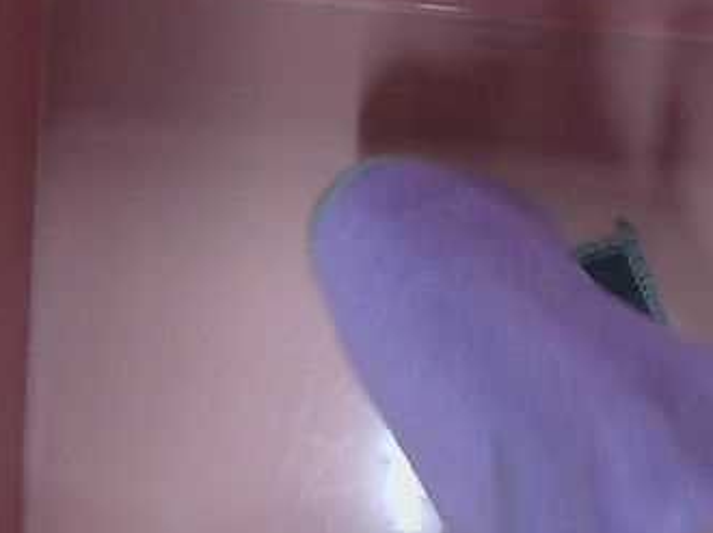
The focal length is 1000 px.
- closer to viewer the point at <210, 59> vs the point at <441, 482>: point at <441, 482>
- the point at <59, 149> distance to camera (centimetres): 32
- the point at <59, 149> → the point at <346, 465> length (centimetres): 13
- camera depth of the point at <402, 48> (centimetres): 30
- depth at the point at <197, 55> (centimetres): 31
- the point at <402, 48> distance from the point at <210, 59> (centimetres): 6
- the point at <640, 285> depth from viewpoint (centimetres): 30
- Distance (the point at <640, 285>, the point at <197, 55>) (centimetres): 15
